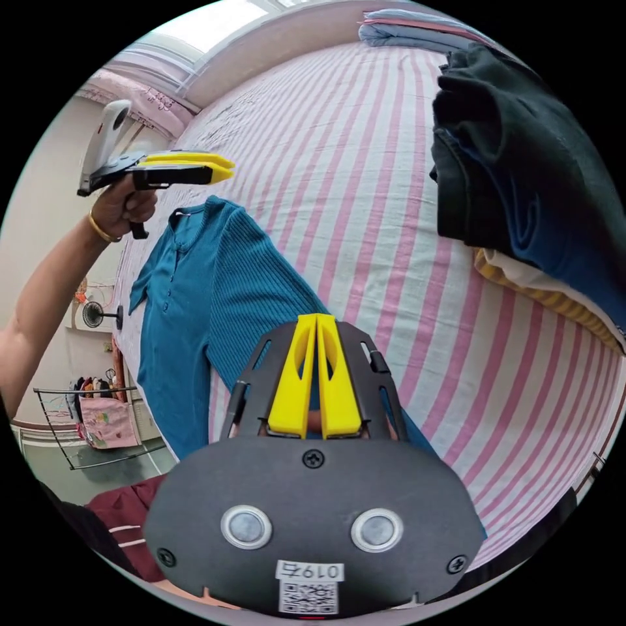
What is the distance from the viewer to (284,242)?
0.22 metres

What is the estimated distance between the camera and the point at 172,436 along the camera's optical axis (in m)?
0.35

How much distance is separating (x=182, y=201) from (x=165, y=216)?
180 mm

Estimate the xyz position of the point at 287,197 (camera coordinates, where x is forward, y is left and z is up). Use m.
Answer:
(0.222, 0.040, 0.169)

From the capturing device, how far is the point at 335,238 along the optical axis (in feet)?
0.61

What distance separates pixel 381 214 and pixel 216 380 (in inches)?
12.85

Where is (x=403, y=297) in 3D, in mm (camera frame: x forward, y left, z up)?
(151, -79, 18)

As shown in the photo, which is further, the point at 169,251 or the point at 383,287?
the point at 169,251

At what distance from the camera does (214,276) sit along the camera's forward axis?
0.877 feet

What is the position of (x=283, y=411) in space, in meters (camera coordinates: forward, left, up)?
(0.063, 0.012, -0.035)

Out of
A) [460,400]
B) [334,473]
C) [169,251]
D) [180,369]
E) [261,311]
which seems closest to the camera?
[334,473]

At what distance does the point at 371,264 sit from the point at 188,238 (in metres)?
0.41

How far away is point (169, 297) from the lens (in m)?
0.36

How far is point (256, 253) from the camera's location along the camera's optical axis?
0.23 meters

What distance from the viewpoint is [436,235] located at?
13.9 centimetres

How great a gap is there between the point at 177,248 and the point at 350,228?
435 millimetres

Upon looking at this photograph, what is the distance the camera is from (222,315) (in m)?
0.24

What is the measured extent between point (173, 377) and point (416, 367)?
47.1cm

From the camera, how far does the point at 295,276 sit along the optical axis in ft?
0.65

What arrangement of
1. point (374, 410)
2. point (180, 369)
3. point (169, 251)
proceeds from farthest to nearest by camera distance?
point (169, 251)
point (180, 369)
point (374, 410)

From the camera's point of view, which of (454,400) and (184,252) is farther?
(184,252)

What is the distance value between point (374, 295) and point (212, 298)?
242 mm
